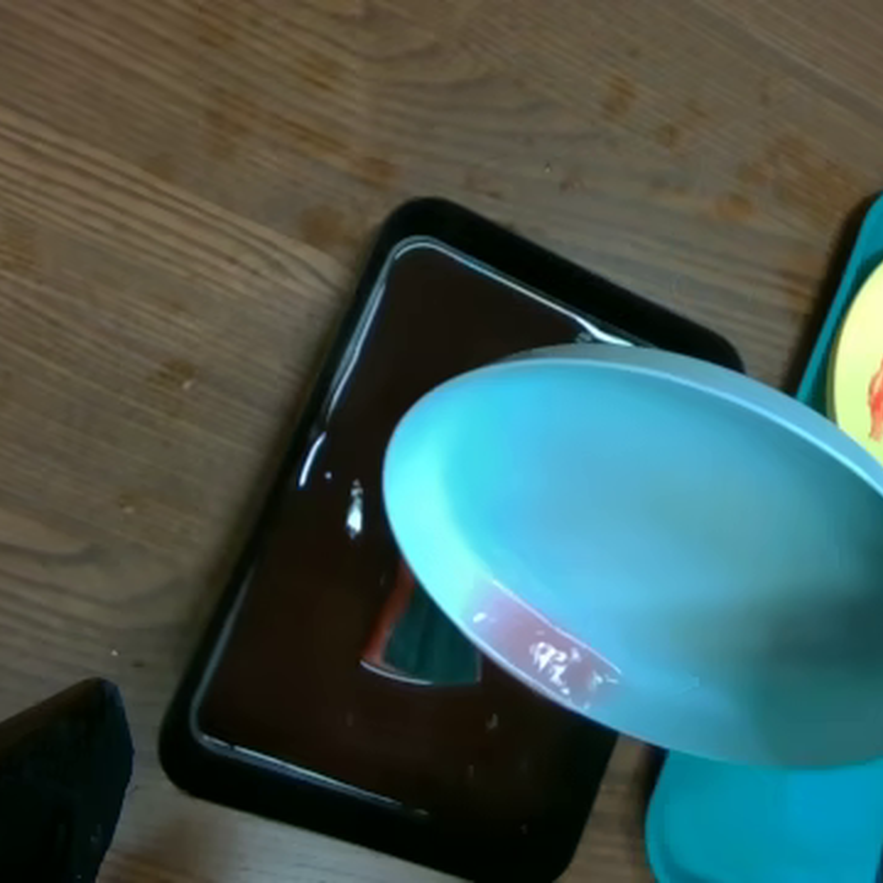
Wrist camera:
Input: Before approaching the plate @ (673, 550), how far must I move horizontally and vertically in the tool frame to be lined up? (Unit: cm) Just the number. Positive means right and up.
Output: (5.1, -7.0)
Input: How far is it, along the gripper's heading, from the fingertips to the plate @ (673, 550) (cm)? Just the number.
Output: 14.2
